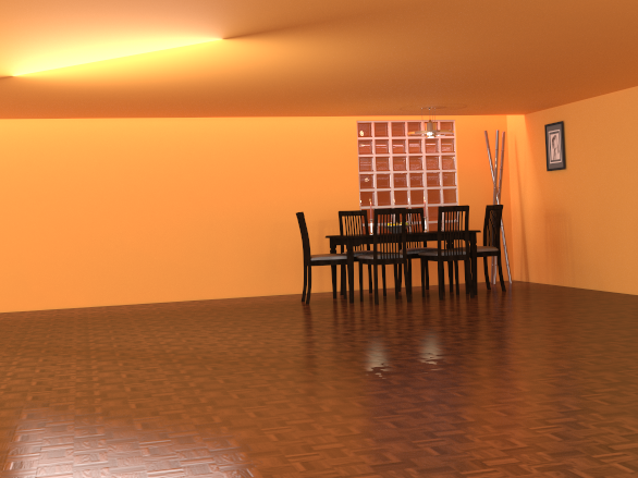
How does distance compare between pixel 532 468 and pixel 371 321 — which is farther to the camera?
pixel 371 321

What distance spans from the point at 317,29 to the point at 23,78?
234 cm

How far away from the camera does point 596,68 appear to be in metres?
6.61

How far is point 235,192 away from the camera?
9.48 meters

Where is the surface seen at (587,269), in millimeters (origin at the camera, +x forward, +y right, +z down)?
(8661, 2431, 278)

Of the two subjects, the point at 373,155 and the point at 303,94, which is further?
the point at 373,155

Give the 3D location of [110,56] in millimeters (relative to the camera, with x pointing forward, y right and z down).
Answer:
(5554, -1193, -1050)

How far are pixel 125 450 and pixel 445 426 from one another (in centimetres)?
108

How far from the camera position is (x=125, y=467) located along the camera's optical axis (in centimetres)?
305

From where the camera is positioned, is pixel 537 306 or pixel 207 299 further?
pixel 207 299

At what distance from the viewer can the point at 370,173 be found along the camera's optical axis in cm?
982

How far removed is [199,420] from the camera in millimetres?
3702

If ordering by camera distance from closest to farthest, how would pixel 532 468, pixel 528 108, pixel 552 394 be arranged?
pixel 532 468, pixel 552 394, pixel 528 108

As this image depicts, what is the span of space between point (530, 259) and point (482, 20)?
5302 millimetres

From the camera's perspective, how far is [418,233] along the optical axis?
8.42m

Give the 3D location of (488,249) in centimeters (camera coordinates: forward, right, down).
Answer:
(879, 155, 10)

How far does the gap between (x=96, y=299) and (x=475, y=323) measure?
418 centimetres

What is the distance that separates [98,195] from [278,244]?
1.77 metres

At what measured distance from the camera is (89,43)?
514 centimetres

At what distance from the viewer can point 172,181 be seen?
9.34 metres

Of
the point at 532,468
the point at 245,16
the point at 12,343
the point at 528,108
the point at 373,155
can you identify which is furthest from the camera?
the point at 373,155

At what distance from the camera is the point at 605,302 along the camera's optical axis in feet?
24.4

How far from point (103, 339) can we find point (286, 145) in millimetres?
3630
